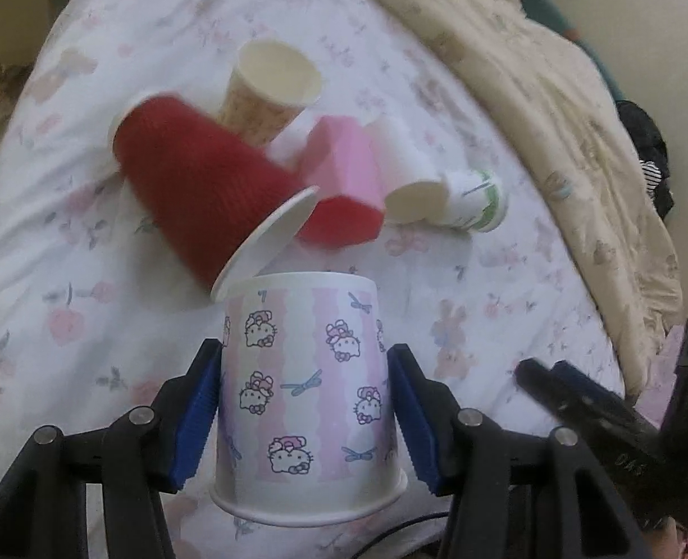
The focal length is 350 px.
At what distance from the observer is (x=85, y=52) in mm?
176

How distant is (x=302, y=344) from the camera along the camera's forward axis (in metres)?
0.086

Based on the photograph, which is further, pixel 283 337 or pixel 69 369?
pixel 69 369

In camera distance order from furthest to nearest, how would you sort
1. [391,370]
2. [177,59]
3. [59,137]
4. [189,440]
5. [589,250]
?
1. [589,250]
2. [177,59]
3. [59,137]
4. [391,370]
5. [189,440]

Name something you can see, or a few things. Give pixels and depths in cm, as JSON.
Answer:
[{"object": "cat-print cup", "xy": [307, 396], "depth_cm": 8.1}, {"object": "beige quilt", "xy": [527, 69], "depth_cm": 54.4}, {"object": "bedsheet", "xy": [499, 260], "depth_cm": 38.1}, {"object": "pink box-shaped carton", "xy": [348, 181], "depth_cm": 21.9}, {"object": "red ribbed cup", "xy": [196, 181], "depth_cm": 15.5}, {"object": "cream patterned cup", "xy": [269, 91], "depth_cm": 19.7}]

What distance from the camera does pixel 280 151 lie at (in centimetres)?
26.9

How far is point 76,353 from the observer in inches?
5.47

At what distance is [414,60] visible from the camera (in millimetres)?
438

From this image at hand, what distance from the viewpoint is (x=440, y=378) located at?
279mm

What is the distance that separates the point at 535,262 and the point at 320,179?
0.340 metres

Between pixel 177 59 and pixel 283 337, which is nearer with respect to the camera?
pixel 283 337

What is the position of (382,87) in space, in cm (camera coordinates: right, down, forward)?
(5.3, -23.4, 37.8)

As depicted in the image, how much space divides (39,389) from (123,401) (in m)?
0.049

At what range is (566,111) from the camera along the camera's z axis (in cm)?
57.3

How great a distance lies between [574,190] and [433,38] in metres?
0.332

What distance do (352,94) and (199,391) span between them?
355 millimetres

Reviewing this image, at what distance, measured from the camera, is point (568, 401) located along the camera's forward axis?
5.60 inches

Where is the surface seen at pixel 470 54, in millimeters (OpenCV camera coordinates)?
(213, -350, 439)
